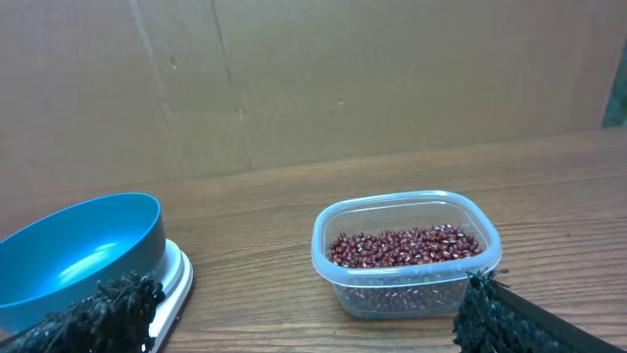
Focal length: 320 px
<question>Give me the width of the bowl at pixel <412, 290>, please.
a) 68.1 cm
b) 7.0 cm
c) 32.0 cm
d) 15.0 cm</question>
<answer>d) 15.0 cm</answer>
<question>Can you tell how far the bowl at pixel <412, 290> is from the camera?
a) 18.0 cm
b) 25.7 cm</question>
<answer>b) 25.7 cm</answer>
